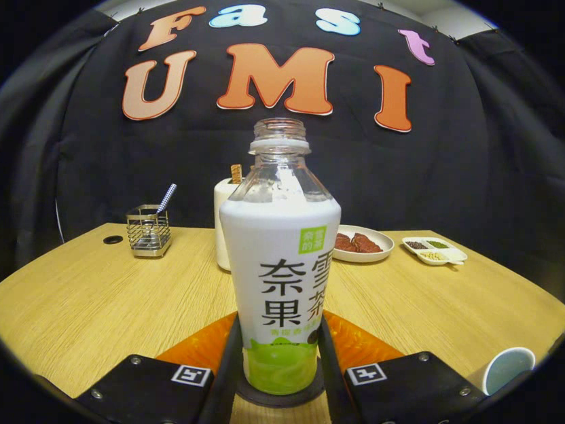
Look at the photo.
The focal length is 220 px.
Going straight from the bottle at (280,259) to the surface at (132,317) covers 215mm.
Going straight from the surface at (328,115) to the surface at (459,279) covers 582mm.
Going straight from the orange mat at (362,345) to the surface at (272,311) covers 52mm.
